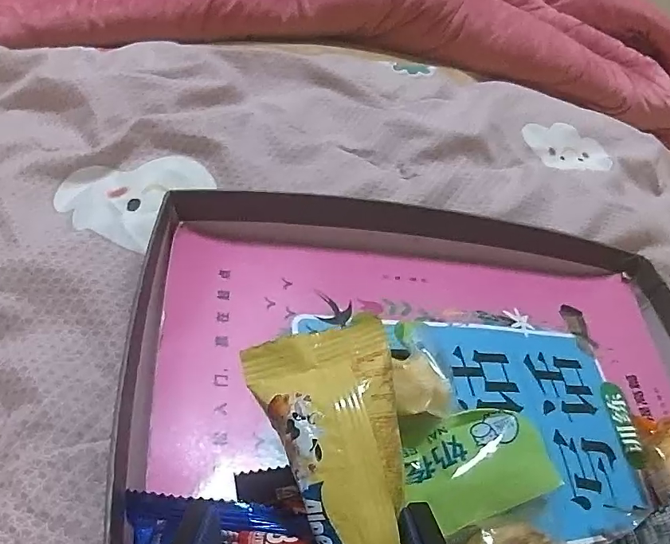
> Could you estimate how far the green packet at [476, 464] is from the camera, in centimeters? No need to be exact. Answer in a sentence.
The distance from the camera to the green packet at [476, 464] is 15 centimeters.
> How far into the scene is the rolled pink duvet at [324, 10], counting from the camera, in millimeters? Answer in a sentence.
Looking through the camera, the rolled pink duvet at [324, 10] is about 556 millimeters away.
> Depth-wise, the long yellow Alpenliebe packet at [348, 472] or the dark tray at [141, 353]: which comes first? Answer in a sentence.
Looking at the long yellow Alpenliebe packet at [348, 472] and the dark tray at [141, 353], what sits nearer the lens is the long yellow Alpenliebe packet.
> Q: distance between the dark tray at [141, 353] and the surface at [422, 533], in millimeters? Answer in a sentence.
The actual distance between the dark tray at [141, 353] and the surface at [422, 533] is close to 120 millimeters.
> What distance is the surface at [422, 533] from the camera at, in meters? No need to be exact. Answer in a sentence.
The distance from the camera to the surface at [422, 533] is 0.09 meters.
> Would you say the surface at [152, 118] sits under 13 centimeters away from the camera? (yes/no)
No
